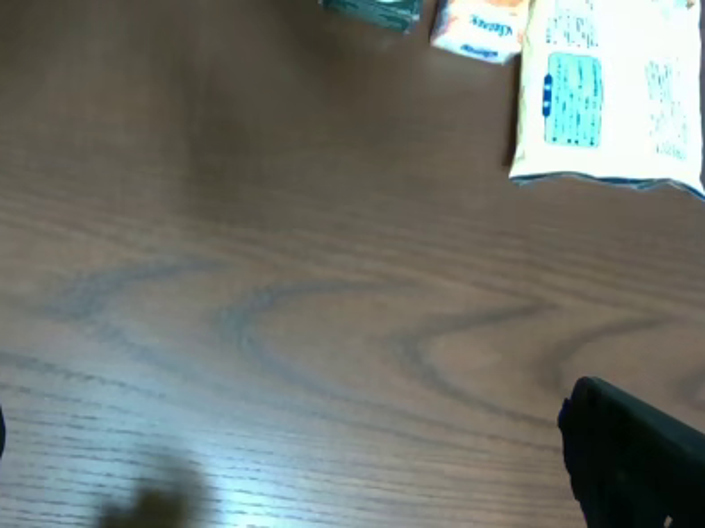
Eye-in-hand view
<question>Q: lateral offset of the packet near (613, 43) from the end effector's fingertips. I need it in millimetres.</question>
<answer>212 mm to the right, approximately.</answer>
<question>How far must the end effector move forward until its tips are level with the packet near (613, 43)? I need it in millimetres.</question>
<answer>It's 302 mm.</answer>
